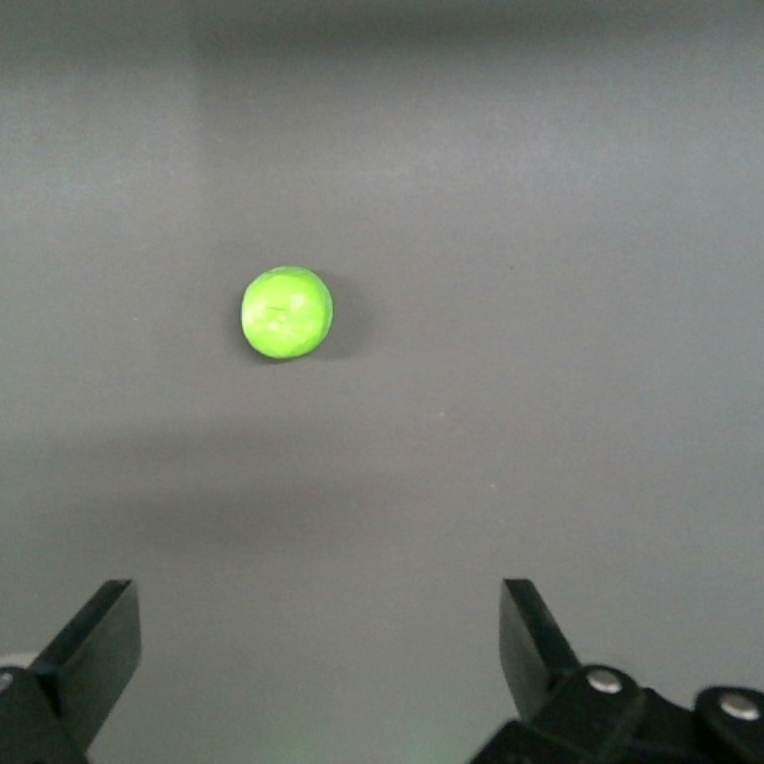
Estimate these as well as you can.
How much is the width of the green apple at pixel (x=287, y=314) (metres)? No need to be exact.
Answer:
0.08
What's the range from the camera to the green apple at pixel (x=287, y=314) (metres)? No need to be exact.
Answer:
0.48
